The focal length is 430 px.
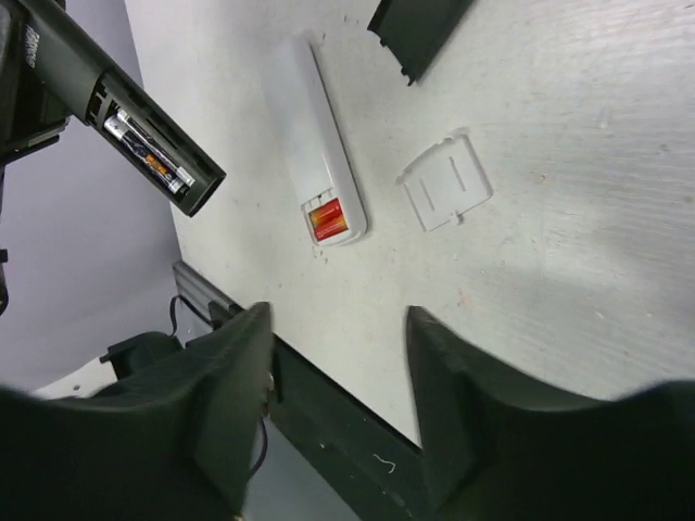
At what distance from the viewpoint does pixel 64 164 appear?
64.4cm

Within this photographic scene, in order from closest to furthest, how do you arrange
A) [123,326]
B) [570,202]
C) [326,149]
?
[570,202] → [326,149] → [123,326]

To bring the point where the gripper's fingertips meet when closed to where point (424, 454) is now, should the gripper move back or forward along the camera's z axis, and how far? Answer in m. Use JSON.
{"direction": "back", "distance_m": 0.047}

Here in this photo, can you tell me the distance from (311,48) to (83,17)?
0.539 m

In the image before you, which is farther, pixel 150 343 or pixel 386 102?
pixel 150 343

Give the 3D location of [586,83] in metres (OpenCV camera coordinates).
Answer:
(0.084, -0.061, 0.148)

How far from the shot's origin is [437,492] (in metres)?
0.088

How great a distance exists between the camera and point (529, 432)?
4.7 centimetres

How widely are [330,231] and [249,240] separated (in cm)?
18.6

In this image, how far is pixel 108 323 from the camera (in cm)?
73.1

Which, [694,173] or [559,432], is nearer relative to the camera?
[559,432]

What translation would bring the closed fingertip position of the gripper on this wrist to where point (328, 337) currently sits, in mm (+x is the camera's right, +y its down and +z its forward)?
(-11, 47, 210)

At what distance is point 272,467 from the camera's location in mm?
619

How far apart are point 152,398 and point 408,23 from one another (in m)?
0.197

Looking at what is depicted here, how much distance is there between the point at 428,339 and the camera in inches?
4.19

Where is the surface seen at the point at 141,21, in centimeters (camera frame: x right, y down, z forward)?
(-26.6, -31.1, 55.3)

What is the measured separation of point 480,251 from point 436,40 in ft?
0.320

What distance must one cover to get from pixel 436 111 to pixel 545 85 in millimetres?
56

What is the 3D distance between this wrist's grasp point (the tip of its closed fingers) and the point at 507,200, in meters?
0.093

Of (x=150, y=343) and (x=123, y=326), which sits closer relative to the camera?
(x=150, y=343)

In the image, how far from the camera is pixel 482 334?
21.8 centimetres

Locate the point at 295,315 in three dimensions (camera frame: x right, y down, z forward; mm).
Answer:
(-46, 53, 402)

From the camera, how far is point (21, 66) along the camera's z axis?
17.8 cm

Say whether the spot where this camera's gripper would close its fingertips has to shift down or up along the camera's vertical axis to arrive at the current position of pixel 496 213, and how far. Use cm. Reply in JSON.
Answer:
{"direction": "up", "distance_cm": 3.9}

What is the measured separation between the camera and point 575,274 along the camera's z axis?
17.0 centimetres

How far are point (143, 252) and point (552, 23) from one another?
0.730 metres

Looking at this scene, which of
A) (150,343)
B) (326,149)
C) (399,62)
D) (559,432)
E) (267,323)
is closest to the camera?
(559,432)
